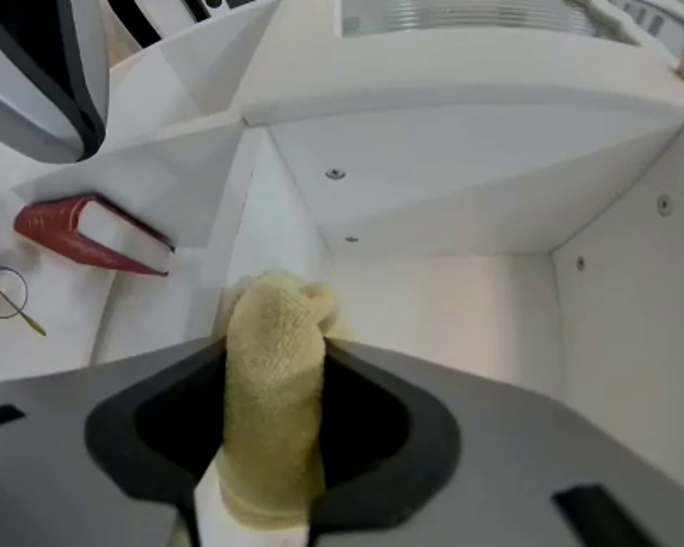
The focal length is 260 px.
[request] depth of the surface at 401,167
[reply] ~0.171m
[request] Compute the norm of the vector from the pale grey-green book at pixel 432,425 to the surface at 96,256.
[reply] no pale grey-green book in this image
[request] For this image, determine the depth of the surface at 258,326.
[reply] ~0.081m
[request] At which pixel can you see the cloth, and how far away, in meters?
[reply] 275,382, 0.079m
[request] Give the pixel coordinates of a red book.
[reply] 96,234
